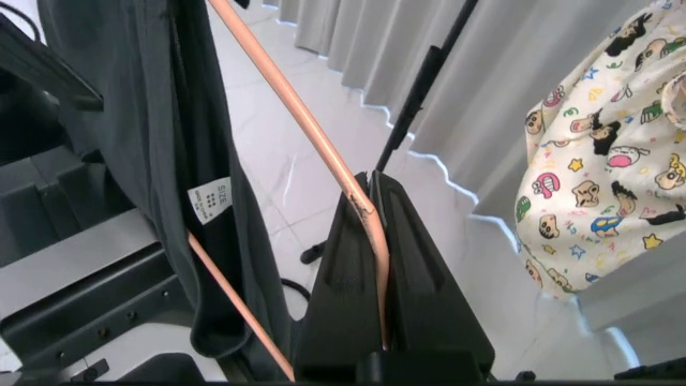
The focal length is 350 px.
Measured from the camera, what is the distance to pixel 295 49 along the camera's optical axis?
6.537 ft

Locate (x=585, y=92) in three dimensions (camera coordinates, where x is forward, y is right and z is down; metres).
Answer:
(0.627, 0.452, -0.182)

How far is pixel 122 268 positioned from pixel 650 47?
0.798 metres

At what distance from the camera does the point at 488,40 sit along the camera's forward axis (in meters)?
1.276

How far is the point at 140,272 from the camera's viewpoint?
34.1 cm

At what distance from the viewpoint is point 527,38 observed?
118.0 centimetres

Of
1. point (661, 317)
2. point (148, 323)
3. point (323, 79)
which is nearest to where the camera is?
point (148, 323)

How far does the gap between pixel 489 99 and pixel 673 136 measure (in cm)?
97.6

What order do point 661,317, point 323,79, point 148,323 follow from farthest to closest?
point 323,79
point 661,317
point 148,323

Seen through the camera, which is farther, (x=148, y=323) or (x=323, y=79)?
(x=323, y=79)

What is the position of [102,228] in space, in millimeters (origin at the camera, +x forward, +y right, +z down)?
(345, -239, 37)

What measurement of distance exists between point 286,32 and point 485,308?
5.974ft

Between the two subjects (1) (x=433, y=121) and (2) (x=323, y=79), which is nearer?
(1) (x=433, y=121)

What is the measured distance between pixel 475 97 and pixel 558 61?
13.48 inches

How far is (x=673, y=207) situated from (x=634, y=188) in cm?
5.1

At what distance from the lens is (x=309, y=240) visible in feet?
4.070

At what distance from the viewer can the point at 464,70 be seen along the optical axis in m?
1.383

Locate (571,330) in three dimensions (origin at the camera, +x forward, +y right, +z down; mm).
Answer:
(1266, 863, 518)

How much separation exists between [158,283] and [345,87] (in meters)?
1.669

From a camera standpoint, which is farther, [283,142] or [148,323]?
[283,142]

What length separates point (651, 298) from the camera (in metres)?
1.134

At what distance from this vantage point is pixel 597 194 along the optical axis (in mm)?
574

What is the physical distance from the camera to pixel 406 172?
1.600m
